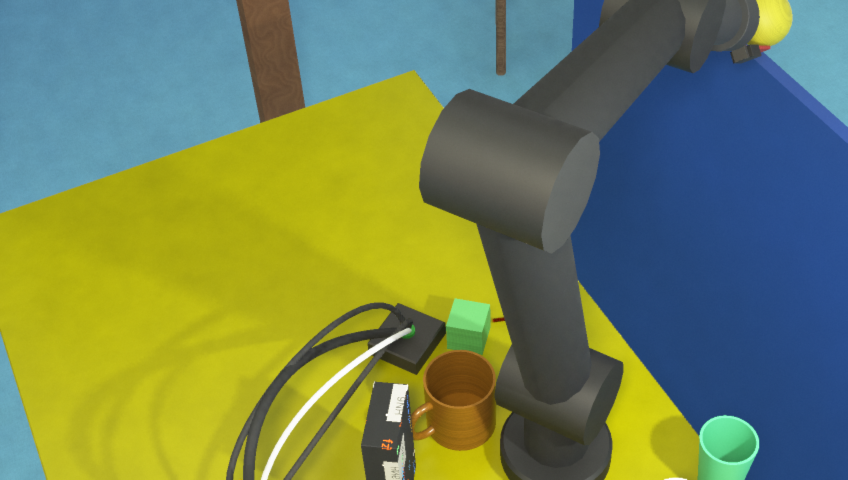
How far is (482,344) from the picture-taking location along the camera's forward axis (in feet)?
5.12

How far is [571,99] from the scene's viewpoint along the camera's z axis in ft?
3.37

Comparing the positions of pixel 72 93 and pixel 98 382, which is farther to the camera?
pixel 72 93

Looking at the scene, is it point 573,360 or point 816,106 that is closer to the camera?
point 573,360

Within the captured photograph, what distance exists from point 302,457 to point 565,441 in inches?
11.79

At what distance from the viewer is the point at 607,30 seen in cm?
118.5

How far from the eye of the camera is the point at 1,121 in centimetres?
340.5

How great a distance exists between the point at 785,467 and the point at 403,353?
776mm

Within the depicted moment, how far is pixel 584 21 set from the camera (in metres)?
2.05

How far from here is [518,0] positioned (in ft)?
12.06

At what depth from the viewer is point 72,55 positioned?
3.60 metres

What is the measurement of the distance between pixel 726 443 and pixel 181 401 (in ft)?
2.23

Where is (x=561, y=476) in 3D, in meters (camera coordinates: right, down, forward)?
(0.161, 0.276, 1.405)

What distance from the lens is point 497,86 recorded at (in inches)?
134.02

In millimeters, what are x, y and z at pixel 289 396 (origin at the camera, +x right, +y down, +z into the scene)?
(-173, 201, 1545)

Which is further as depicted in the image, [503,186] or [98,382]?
[98,382]

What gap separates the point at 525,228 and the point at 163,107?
2641mm
